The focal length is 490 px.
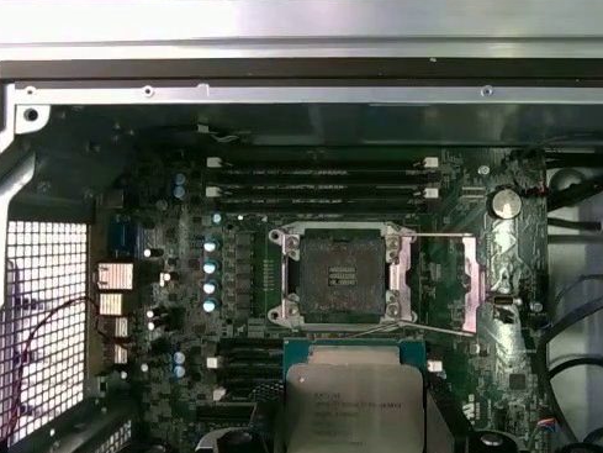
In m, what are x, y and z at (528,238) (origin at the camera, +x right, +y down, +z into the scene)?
(0.158, 0.009, 0.333)

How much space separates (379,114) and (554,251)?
0.185m

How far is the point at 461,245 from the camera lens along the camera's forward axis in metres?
0.336

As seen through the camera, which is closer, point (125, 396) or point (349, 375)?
point (349, 375)

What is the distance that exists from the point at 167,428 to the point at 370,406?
245 mm

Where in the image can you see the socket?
(340, 274)

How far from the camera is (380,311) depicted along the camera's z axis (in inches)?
13.20

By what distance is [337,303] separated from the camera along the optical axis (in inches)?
13.34

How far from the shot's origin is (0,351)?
228mm

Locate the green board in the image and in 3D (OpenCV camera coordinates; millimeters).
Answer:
(181, 317), at (-84, 64, 350)

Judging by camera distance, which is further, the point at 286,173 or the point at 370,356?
the point at 286,173

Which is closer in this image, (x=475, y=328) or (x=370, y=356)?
(x=370, y=356)

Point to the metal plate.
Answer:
(476, 280)

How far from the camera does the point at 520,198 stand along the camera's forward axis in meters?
0.332

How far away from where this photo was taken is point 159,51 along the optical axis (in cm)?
37.5

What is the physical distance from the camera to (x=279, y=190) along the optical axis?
0.345 m

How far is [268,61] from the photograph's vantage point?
0.196 meters

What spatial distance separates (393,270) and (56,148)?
0.215 metres

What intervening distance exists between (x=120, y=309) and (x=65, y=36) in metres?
0.218

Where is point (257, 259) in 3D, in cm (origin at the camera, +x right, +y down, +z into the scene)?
(-3.1, 2.3, 34.6)
